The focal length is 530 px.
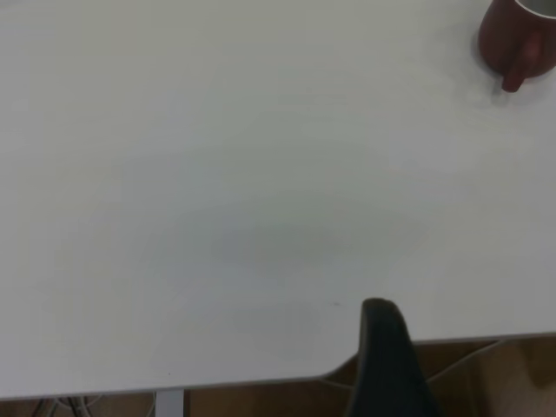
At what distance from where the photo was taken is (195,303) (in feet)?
1.529

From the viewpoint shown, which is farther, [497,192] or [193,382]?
[497,192]

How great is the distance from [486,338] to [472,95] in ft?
0.837

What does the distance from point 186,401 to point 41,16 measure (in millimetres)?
829

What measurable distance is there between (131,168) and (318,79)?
21.7 centimetres

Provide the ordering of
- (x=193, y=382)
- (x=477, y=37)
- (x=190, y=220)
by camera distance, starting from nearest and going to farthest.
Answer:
(x=193, y=382) < (x=190, y=220) < (x=477, y=37)

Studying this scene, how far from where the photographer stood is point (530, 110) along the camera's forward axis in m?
0.554

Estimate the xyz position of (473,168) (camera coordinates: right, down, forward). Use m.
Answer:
(0.185, -0.046, 0.524)

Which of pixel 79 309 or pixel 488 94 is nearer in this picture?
pixel 79 309

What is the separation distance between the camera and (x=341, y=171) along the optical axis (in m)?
0.523

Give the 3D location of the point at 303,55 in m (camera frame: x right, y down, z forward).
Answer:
(0.022, -0.176, 0.587)

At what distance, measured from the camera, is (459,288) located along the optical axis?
47.1cm

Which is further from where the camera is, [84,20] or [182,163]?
[84,20]

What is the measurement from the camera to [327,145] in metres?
0.536

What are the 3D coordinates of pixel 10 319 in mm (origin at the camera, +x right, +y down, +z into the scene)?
(-234, 90, 461)

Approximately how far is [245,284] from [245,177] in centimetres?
10.9

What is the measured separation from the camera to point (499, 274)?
1.563 ft

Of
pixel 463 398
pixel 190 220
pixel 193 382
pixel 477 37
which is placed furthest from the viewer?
pixel 463 398

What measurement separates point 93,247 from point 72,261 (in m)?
0.022

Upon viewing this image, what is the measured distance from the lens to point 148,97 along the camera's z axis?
1.844 ft

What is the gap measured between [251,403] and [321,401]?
15.0 centimetres

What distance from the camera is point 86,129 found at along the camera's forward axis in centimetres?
54.4

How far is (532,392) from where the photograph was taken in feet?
3.984
